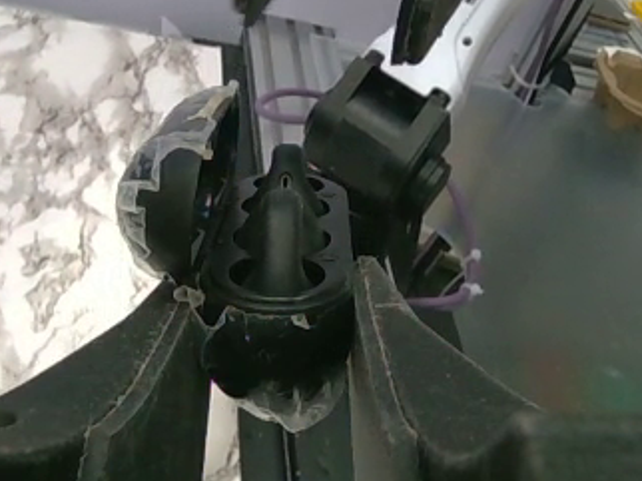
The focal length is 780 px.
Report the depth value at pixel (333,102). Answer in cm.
45.4
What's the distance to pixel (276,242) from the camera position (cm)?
11.8
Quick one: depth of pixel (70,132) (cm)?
56.6
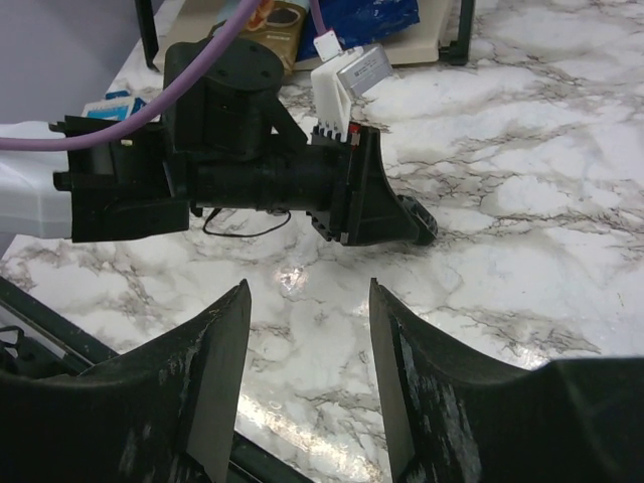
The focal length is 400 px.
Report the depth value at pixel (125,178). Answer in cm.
25.3
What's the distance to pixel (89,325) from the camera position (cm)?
52.7
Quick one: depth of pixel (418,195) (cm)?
43.3
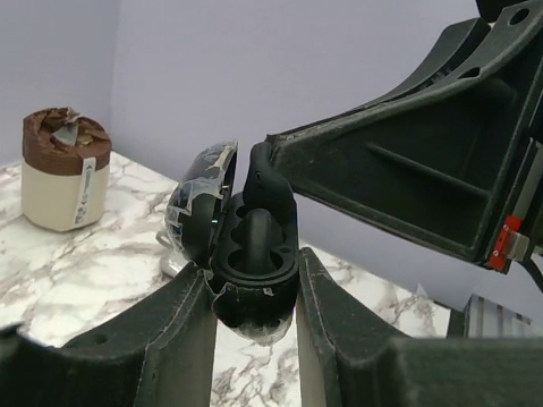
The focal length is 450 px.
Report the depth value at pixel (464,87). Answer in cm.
15.4
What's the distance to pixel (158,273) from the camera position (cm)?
57.1
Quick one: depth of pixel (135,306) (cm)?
9.2
